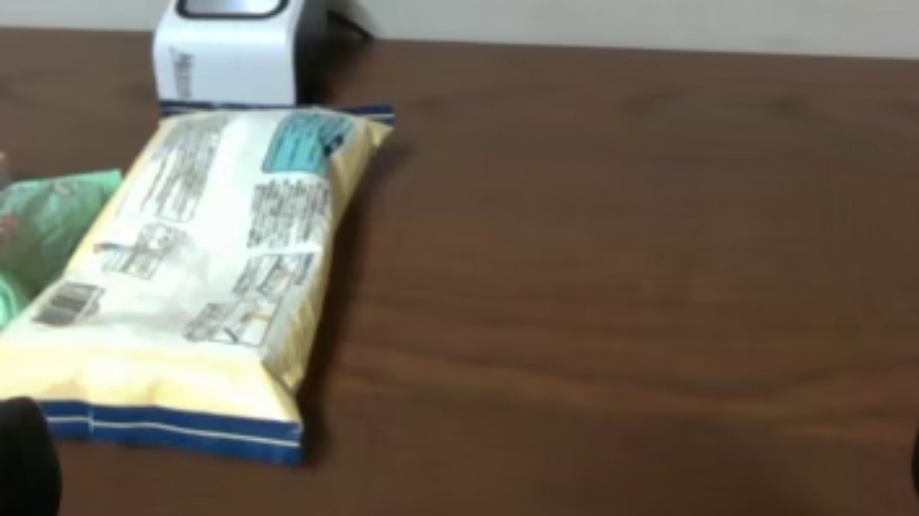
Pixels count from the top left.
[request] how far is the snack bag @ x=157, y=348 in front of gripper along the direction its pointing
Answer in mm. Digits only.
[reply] 170
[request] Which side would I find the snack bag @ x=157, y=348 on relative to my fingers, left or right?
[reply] left
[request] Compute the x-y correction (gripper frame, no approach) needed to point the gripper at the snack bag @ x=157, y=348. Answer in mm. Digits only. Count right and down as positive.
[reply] (-112, 112)
